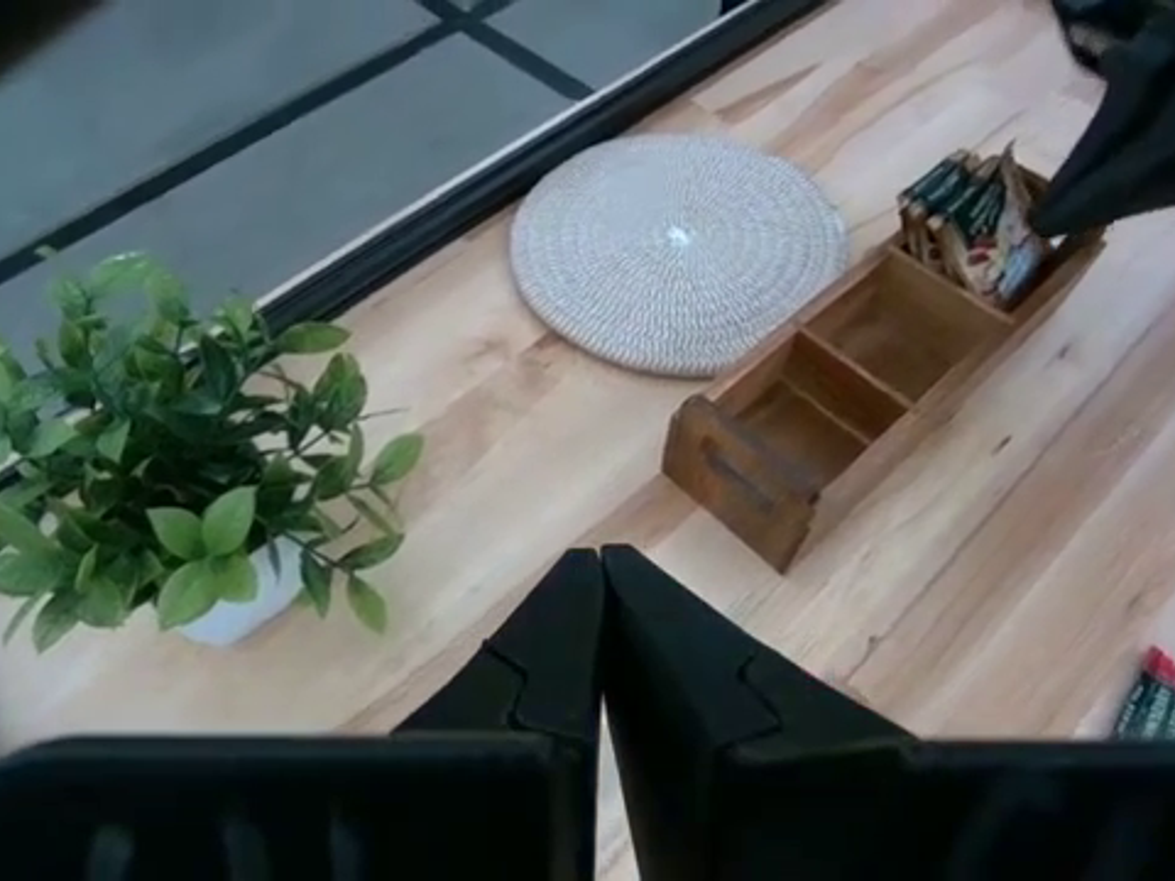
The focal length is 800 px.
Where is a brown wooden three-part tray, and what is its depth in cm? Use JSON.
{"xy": [811, 419], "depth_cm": 40.2}
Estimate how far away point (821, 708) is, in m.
0.06
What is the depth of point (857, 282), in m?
0.40
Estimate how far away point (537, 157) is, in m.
0.51
